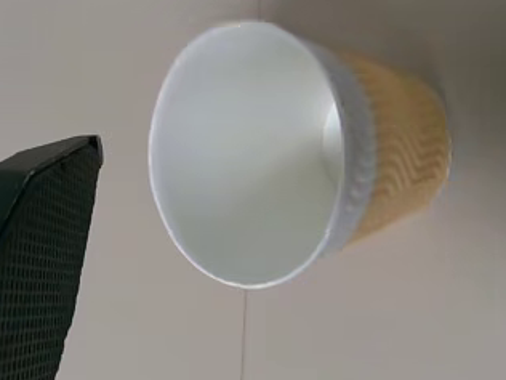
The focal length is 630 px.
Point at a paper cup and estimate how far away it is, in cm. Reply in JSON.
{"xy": [292, 145], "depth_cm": 21.8}
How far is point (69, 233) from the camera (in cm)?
8.9
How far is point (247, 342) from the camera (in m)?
0.28
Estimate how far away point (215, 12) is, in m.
0.29
